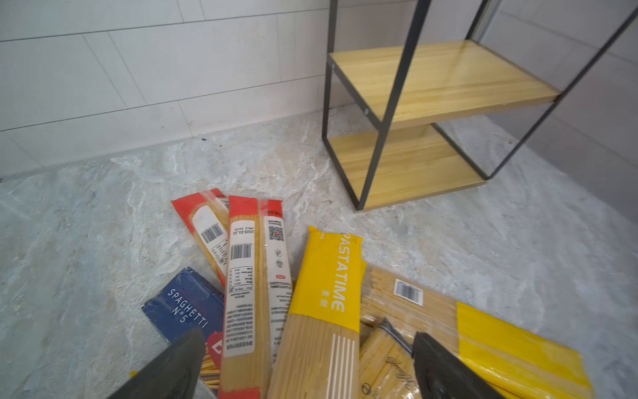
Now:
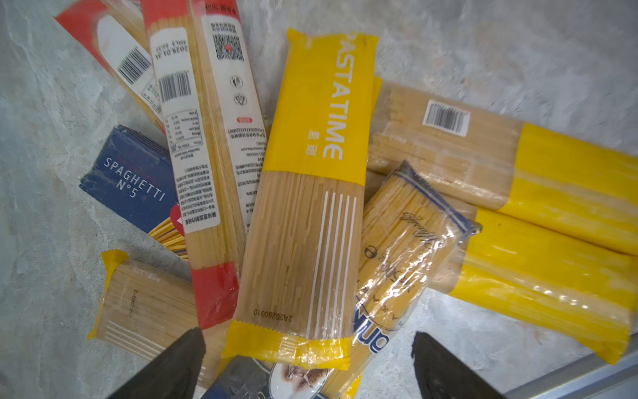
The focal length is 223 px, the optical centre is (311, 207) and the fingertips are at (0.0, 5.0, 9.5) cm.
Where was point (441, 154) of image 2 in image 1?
[408, 316]
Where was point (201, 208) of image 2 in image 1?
[242, 337]
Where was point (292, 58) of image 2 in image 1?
[312, 243]
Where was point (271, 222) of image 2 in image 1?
[294, 353]
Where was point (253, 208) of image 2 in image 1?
[280, 341]
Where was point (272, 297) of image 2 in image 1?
out of view
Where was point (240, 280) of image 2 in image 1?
out of view
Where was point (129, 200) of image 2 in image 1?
[178, 324]
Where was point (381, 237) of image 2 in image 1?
[373, 376]
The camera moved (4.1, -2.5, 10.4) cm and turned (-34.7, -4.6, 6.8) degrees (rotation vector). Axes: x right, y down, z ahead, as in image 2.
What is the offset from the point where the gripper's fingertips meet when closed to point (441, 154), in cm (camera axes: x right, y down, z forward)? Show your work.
In image 1: (408, 316)
Lens distortion: small, but non-square pixels can throw off triangulation
Estimated depth: about 20.6 cm
Right of the camera: about 12.1 cm
Down from the camera: about -4.6 cm
From the fingertips = (right, down, depth) - fingertips = (12.1, -4.6, 20.6) - (0.0, 5.0, 9.5) = (12.1, -9.6, 11.1) cm
Would the fingertips close on that exact spot? no
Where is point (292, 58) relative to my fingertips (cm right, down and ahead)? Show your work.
In image 1: (312, 243)
Lens distortion: small, but non-square pixels can throw off triangulation
Estimated depth: about 21.1 cm
Right of the camera: about -1.7 cm
Down from the camera: about -13.2 cm
From the fingertips = (right, down, depth) - fingertips = (-1.7, -13.2, 21.1) - (0.0, 5.0, 9.5) = (-1.7, -18.2, 11.6) cm
Would the fingertips close on that exact spot? no
